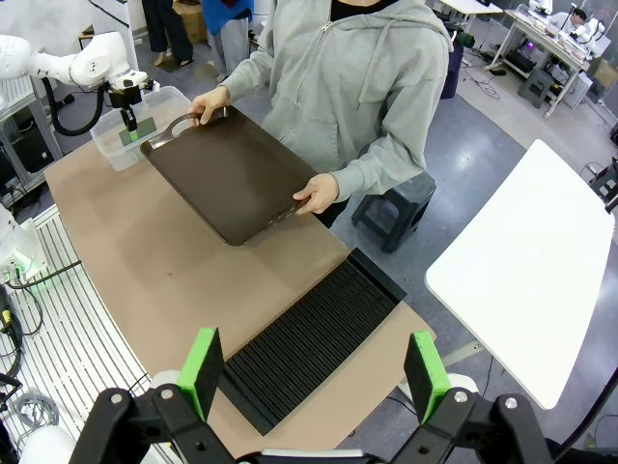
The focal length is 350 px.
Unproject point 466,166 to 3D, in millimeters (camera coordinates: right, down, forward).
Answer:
(1243, -572, 2514)

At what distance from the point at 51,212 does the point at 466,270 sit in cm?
139.2

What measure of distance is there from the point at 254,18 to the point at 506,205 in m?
2.15

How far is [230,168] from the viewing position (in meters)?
0.80

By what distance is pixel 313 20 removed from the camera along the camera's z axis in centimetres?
68.4

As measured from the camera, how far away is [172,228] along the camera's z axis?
88.9 cm

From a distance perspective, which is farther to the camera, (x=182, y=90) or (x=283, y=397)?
(x=182, y=90)

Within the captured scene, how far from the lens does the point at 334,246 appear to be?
0.93 metres

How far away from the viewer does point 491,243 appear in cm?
102.0

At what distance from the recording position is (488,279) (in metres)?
0.94

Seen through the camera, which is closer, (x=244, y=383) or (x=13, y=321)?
(x=244, y=383)

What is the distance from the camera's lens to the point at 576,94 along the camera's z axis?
3.68 metres

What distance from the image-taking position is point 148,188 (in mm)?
942

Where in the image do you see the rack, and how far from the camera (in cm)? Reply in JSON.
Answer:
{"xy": [314, 333], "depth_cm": 78.2}

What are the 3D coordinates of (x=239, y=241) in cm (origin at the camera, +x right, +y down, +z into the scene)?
(-13.8, 0.3, 68.7)

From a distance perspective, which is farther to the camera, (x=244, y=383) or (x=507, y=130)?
(x=507, y=130)

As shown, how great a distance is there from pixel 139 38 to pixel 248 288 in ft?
11.12

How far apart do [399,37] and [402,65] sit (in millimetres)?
63
